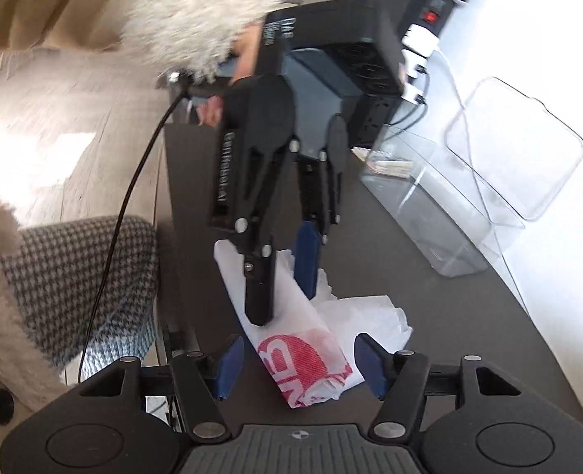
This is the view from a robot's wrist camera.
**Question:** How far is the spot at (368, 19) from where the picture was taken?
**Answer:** 12.5 cm

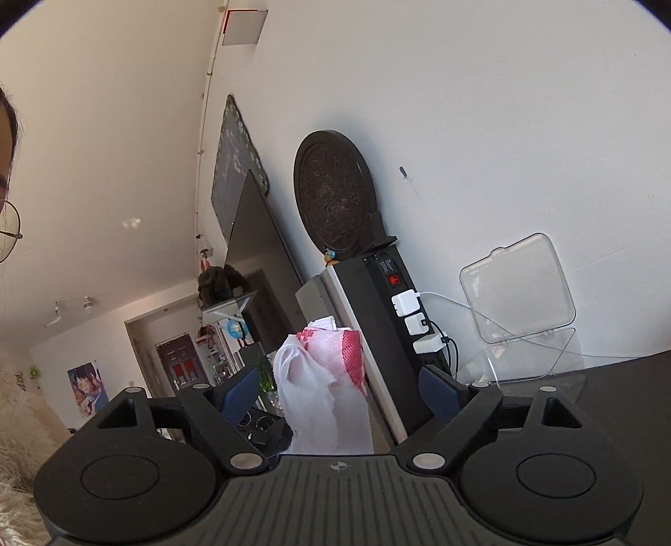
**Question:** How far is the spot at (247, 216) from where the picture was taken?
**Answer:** 147.7 cm

